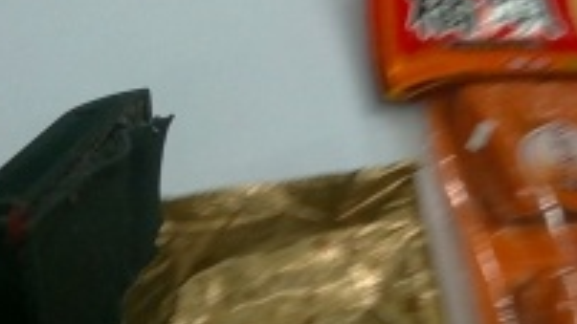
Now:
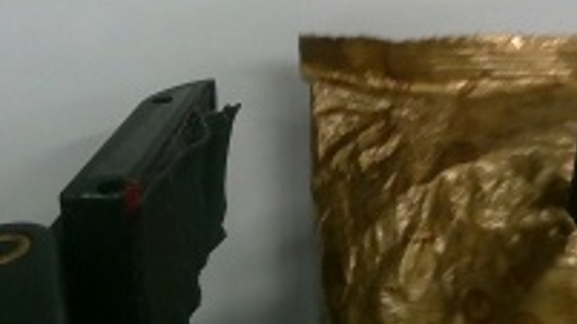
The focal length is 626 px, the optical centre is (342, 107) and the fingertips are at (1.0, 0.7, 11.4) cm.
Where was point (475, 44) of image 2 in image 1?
[226, 193]
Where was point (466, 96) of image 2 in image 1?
[224, 229]
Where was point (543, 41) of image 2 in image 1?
[270, 186]
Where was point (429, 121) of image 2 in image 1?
[193, 248]
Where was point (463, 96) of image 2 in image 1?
[222, 229]
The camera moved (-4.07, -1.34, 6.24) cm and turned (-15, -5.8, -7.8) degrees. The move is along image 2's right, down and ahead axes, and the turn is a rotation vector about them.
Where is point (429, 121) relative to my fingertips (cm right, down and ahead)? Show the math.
Same point in image 1: (193, 248)
Lens distortion: small
Without the rotation = (193, 248) rotated by (15, 5.8, 7.8) degrees = (255, 65)
Shift in x = 255 - 429 = -174 px
Pixels from centre = 255 - 342 = -87 px
Depth = (focal length * move right - pixels from centre * move ahead) / shift = (626 * (-4.07) - (-87) * 6.24) / (-174) = (-2547.82 - (-542.88)) / (-174) = -2004.94 / (-174) = 11.5 cm
Right of the camera = (x - centre x) * depth / focal length = (429 - 342) * 11.5 / 626 = 1.6 cm
Down from the camera = (y - centre y) * depth / focal length = (121 - 107) * 11.5 / 626 = 0.3 cm
Offset = (right, down, depth) - fingertips = (1.6, 0.3, 11.5) - (1.0, 0.7, 11.4) = (0.6, -0.4, 0.1) cm
Between the fingers? yes
